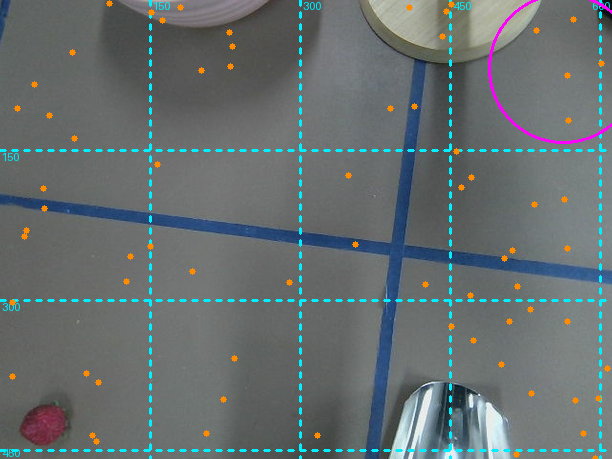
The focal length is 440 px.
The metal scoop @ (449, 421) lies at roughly 31.7 centimetres from the camera.
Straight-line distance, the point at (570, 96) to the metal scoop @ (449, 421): 26.6 centimetres.
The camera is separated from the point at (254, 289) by 36.2 centimetres.
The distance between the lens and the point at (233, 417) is 35.2 centimetres.
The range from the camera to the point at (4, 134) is 41.0 centimetres.
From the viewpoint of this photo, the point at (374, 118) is 36.6 centimetres away.
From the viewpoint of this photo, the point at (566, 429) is 32.0 centimetres away.
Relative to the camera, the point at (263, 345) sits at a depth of 35.6 centimetres.
